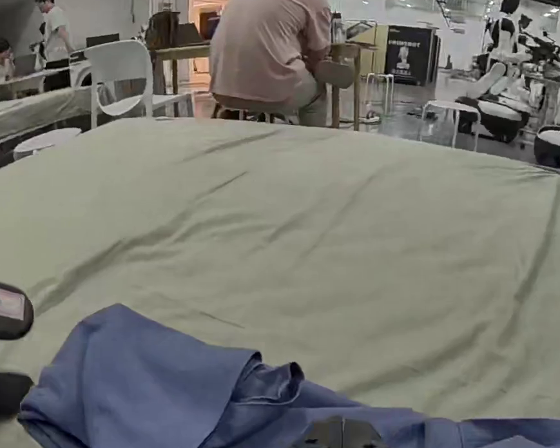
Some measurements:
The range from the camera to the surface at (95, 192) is 63.8 centimetres.
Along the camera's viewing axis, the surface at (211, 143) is 89.7 centimetres out.
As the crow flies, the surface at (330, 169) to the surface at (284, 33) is 97.8 centimetres.
